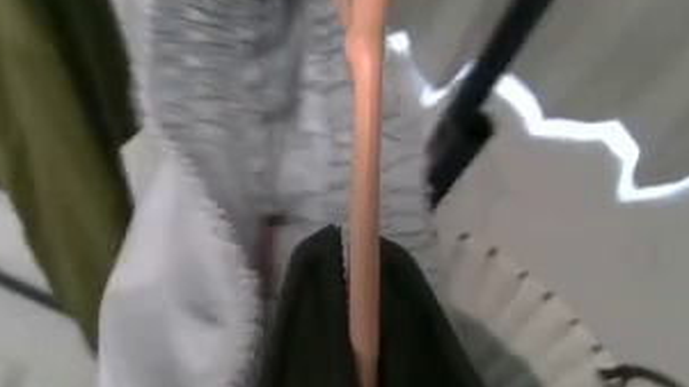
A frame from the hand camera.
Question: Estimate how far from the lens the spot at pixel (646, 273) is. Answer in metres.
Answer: 1.39 m

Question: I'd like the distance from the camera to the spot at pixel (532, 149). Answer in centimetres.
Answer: 144 cm

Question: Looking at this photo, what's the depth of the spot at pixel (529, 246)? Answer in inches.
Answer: 53 in

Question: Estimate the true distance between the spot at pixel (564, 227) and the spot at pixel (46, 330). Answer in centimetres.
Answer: 92 cm

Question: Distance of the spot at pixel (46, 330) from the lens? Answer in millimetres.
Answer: 1099 mm

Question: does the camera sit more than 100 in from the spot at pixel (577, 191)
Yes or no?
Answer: no

